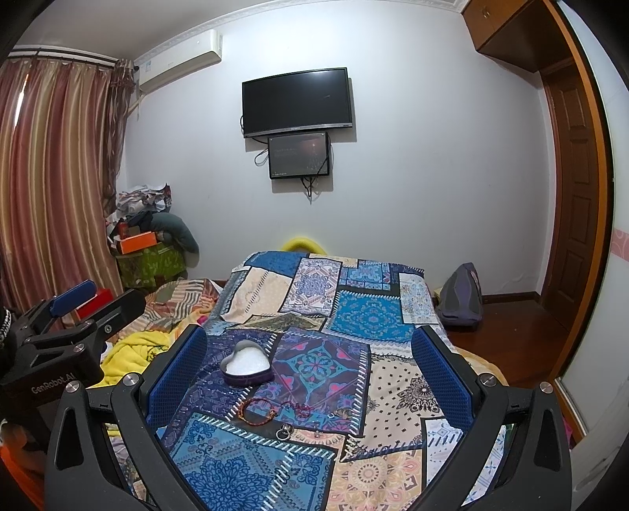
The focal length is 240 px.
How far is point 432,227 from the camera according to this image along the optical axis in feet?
4.925

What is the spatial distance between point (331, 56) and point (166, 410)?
189.6 cm

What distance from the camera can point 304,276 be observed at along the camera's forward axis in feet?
3.060

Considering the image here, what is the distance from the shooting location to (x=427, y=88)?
46.94 inches

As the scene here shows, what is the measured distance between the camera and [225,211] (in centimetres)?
174.5

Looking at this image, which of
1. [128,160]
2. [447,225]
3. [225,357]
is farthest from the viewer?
[128,160]

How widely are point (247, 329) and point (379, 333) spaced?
0.360 m

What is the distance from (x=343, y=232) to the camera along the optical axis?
1.642 meters

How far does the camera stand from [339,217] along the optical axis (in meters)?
1.612

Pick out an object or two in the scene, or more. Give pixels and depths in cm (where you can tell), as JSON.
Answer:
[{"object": "red-brown beaded bracelet", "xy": [258, 410]}, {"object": "dark bag", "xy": [460, 295], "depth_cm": 135.9}, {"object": "wooden door", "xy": [570, 189]}, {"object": "small metal ring", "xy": [284, 433]}]

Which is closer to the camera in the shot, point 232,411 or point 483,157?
point 232,411

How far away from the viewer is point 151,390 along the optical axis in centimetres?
6.2

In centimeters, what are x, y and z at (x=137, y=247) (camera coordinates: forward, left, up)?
(141.0, 119.0, 8.6)

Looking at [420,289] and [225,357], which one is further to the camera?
[420,289]

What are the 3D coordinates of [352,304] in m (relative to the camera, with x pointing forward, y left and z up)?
(0.800, -0.155, -0.150)

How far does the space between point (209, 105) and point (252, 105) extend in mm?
425

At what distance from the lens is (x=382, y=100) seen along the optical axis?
4.244 ft

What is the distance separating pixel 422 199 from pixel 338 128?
2.388 ft
